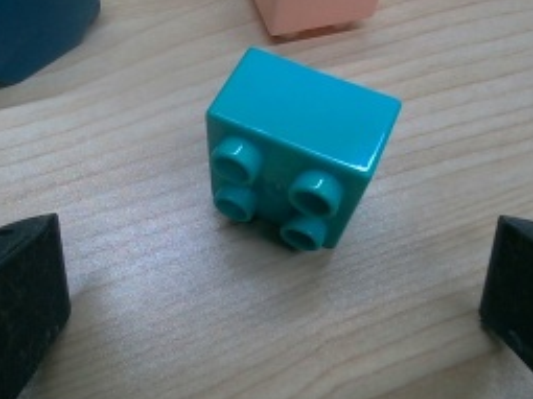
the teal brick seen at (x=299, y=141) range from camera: 8.0 cm
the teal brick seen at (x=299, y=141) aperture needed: 3.1 cm
